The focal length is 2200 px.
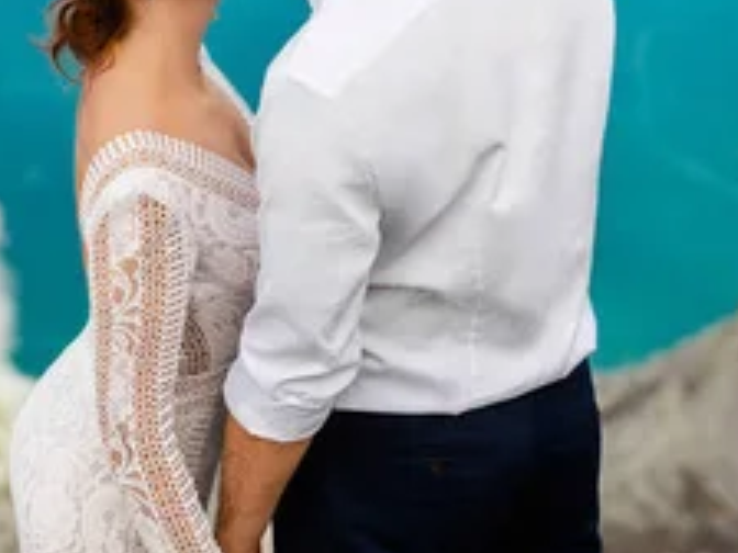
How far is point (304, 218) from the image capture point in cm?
196

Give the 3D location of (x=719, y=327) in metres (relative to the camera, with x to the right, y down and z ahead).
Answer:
(0.73, 0.10, 4.67)

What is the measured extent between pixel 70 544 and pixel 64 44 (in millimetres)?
565

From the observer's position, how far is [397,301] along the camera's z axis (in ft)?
6.98

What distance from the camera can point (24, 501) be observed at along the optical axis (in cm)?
249

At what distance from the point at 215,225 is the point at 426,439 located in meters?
0.32

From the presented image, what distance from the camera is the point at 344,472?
2182 mm

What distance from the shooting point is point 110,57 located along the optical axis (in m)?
2.33

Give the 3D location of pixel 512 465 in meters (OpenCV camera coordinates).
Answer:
(0.14, 0.19, 2.20)

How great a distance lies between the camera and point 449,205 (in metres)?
2.07

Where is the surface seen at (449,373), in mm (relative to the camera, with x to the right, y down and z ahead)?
(77, 94, 2147)

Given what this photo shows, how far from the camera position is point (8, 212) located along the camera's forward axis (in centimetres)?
467

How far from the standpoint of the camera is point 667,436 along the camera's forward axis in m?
4.66

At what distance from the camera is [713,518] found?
4.55 m

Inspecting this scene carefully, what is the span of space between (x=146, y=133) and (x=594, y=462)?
0.58 meters
